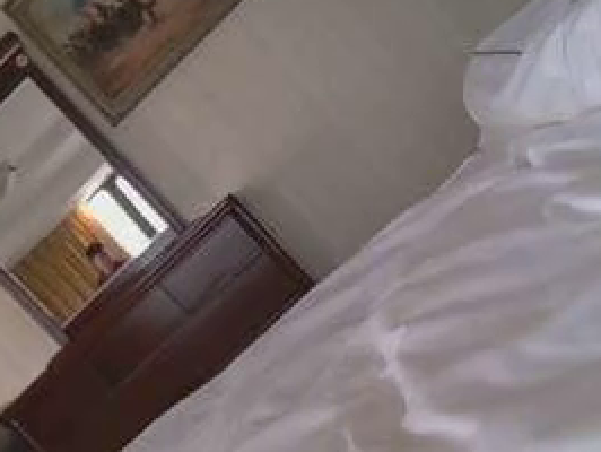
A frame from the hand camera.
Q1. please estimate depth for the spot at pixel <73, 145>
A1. 3.46m

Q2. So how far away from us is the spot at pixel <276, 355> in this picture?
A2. 1.21m

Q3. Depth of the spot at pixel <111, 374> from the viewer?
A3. 3.08m

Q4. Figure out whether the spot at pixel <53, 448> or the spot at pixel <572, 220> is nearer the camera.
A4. the spot at pixel <572, 220>

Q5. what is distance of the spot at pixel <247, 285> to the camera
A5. 3.07m

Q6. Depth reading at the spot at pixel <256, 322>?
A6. 3.07m

